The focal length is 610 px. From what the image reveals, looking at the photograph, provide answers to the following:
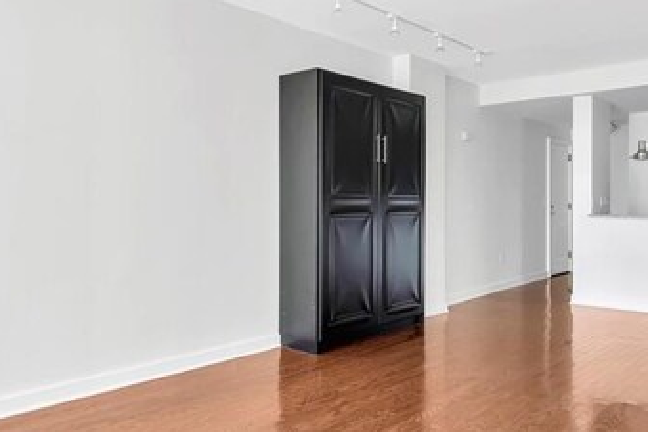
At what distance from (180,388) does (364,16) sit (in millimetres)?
3001

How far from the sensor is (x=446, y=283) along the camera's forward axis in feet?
22.5

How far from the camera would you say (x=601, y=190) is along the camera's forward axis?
24.4 ft

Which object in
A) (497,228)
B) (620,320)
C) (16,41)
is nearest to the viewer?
(16,41)

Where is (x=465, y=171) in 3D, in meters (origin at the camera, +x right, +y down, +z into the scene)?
(1.61, -0.52, 7.34)

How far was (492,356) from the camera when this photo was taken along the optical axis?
4647mm

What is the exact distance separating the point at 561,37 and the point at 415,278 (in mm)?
2408

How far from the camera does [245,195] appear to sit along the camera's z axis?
4499mm

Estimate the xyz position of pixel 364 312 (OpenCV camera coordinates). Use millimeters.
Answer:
(307, 784, 5074)

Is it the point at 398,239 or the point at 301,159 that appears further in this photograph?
the point at 398,239

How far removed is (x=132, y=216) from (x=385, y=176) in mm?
2356

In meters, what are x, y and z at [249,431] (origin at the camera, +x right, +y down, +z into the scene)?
(-0.38, 1.07, 3.05)

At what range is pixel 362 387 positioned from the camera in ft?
12.5

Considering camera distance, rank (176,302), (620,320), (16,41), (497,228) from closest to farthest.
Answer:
(16,41) < (176,302) < (620,320) < (497,228)

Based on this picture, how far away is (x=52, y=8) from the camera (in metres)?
3.27

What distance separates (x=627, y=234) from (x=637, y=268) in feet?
1.20

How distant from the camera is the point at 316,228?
4.60m

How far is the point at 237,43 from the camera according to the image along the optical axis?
4.41 m

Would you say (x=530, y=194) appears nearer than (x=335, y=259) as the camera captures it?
No

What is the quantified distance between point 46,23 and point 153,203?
48.5 inches

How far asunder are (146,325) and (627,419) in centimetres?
273

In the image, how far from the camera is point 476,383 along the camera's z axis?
3961mm
